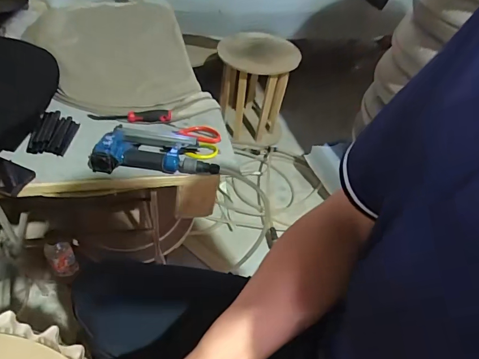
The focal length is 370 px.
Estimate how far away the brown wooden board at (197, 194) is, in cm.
83.5
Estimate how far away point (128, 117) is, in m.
0.879
